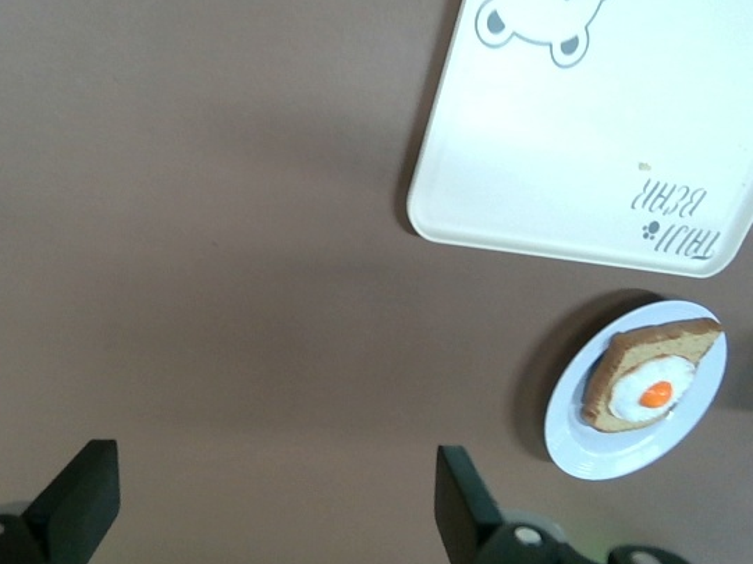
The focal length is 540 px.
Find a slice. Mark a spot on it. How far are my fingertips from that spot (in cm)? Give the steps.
Where the fingertips would meet: pixel (278, 472), depth ≈ 16.4 cm
Slice: pixel (643, 373), depth ≈ 52.2 cm
Forward = object depth - fingertip depth = 52.2 - 16.4 = 35.8 cm
Right of the fingertips ≈ 33.4 cm
Down from the fingertips ≈ 4.1 cm
Straight-line distance = sqrt(forward^2 + right^2 + down^2) = sqrt(35.8^2 + 33.4^2 + 4.1^2) = 49.1 cm
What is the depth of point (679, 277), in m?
0.556
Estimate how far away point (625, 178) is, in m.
0.485
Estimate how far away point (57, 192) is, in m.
0.367
